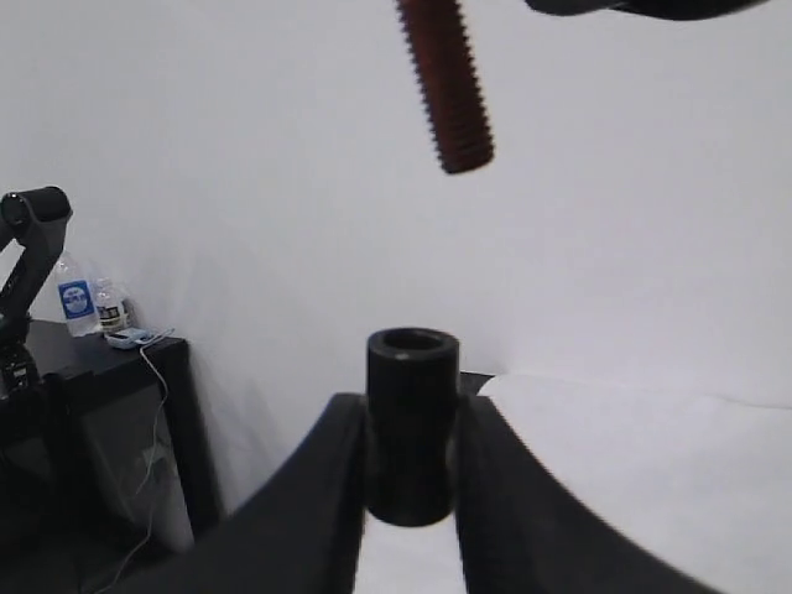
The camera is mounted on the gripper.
(1) Figure out the length of the sleeve. Tell me briefly.
Solution: close to 0.035 m
(2) Looking at the sleeve, how wide is it? Answer in a sentence.
Solution: I'd say 0.015 m.
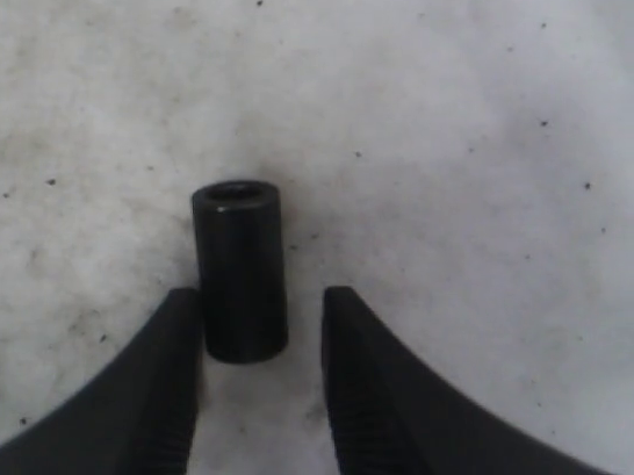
(3) Figure out the length of the black sleeve. Tell me briefly.
Solution: close to 0.037 m
(4) Looking at the black sleeve, how wide is it? Answer in a sentence.
Solution: I'd say 0.017 m.
